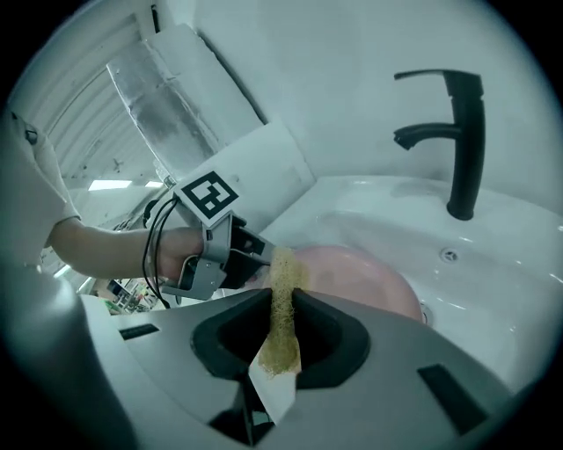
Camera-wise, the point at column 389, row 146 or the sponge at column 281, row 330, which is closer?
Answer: the sponge at column 281, row 330
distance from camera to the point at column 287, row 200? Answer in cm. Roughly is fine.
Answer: 43cm
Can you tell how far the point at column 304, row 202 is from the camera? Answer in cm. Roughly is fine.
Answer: 35cm
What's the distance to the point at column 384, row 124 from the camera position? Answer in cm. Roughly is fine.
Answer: 18cm
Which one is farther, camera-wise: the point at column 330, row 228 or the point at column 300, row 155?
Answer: the point at column 300, row 155
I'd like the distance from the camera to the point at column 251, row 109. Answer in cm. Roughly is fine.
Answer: 38cm
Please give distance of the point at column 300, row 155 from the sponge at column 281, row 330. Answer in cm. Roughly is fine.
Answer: 46cm
